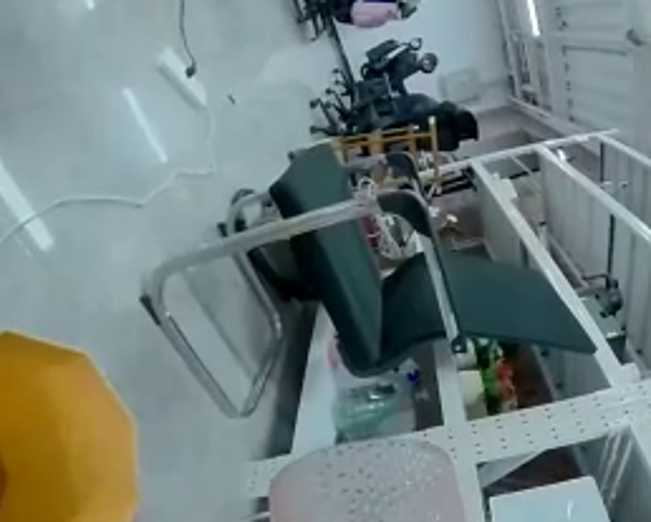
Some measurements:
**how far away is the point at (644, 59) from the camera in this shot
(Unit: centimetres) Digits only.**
265.8

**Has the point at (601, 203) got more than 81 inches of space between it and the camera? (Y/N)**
N

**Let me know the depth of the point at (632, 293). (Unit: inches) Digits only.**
53.0

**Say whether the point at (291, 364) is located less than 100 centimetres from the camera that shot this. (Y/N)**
N

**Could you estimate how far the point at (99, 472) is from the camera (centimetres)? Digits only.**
33.7

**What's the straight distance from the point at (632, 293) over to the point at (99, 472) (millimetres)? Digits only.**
1869

